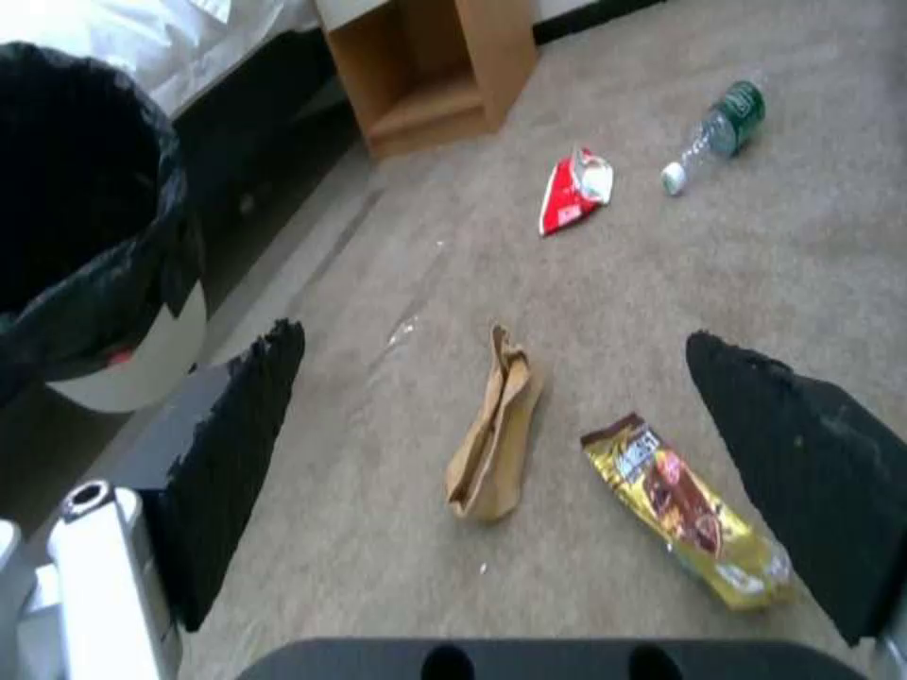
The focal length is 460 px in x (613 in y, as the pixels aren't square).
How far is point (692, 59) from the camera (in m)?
0.904
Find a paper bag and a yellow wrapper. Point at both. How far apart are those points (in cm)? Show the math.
Paper bag: pixel (495, 438), depth ≈ 46.9 cm
Yellow wrapper: pixel (686, 504), depth ≈ 39.7 cm
Gap in the image plane ≈ 16.3 cm
Depth gap = 46.9 − 39.7 = 7.2 cm
Straight-line distance = √(gap in the image plane² + depth gap²) = √(16.3² + 7.2²) = 17.8 cm
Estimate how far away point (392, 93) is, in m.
1.339
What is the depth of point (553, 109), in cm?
103.3
